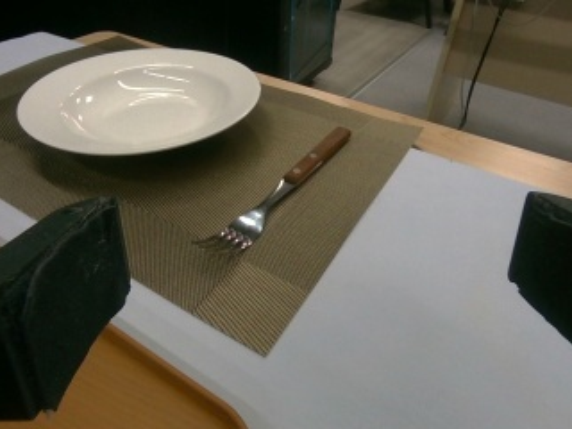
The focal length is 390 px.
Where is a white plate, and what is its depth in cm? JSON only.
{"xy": [140, 100], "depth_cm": 40.3}
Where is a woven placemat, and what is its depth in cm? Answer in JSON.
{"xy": [185, 188], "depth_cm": 31.3}
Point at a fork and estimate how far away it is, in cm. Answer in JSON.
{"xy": [240, 235], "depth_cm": 27.5}
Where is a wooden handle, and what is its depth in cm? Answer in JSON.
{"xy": [331, 143], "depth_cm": 35.4}
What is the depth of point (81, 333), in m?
0.069
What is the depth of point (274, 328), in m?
0.223
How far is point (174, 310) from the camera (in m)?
0.229
